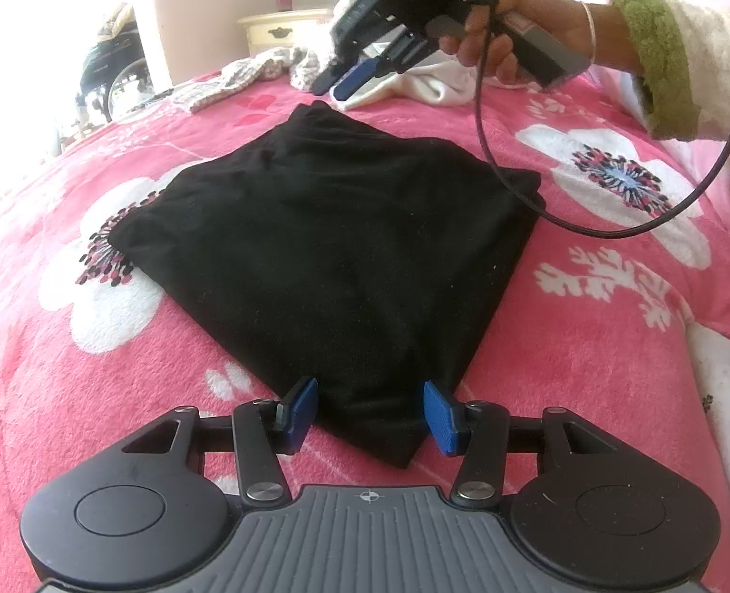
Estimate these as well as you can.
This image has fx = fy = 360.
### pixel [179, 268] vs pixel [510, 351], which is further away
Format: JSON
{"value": "pixel [179, 268]"}

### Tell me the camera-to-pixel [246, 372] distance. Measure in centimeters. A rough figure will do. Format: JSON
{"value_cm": 17}

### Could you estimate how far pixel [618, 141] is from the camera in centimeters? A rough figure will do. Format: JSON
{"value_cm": 34}

